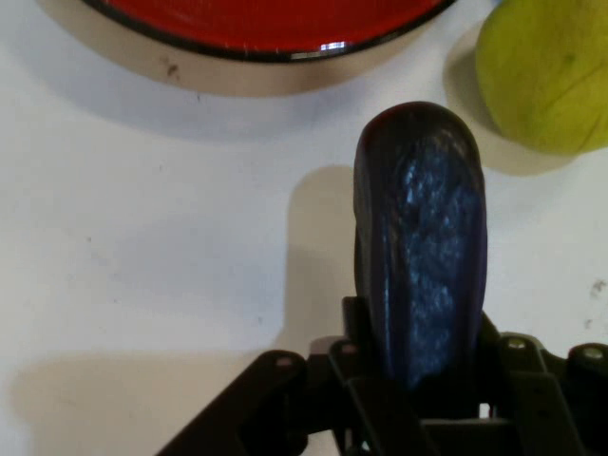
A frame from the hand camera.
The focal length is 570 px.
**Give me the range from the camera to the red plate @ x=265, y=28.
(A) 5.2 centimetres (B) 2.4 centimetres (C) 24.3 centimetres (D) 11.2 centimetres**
C

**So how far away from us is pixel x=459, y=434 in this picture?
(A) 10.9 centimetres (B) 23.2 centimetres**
A

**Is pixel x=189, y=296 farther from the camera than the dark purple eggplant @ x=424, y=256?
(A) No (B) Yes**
B

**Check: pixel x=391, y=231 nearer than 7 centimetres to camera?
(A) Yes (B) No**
B

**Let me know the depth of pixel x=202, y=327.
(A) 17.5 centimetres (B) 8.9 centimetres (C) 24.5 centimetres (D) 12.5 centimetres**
C

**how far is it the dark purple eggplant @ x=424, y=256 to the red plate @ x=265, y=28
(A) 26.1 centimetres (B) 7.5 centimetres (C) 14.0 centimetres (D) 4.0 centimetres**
C

